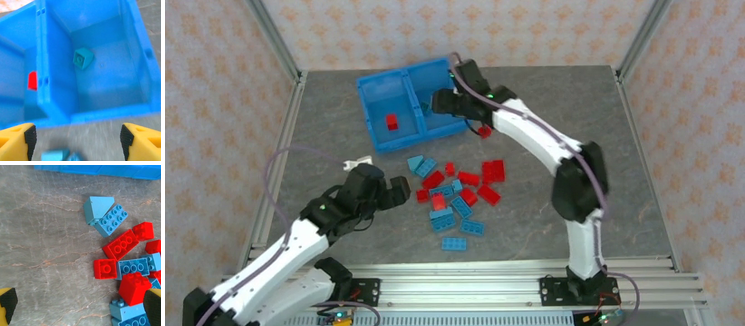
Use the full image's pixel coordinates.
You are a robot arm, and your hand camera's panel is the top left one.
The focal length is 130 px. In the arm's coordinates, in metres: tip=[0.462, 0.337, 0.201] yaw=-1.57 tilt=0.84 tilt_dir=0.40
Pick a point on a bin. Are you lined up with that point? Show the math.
Bin: pixel (143, 56)
Where the gripper would land, going straight down: (115, 123)
Offset right in the picture ≈ 0.057 m
Offset up in the picture ≈ 0.081 m
Picture right, in the arm's axes = (cos(yaw), sin(yaw)) = (cos(-1.57), sin(-1.57)) = (0.001, -1.000)
Picture up, in the arm's axes = (-sin(yaw), cos(yaw)) = (1.000, 0.001)
Move = offset right * picture right + offset up * picture up = 0.057 * (0.001, -1.000) + 0.081 * (1.000, 0.001) = (0.081, -0.057) m
Goal = tip + move = (0.462, 0.337) + (0.081, -0.057) = (0.543, 0.280) m
Distance to move = sqrt(0.081^2 + (-0.057)^2) = 0.099 m
Lined up (within 0.02 m)? 0.099 >= 0.02, so no
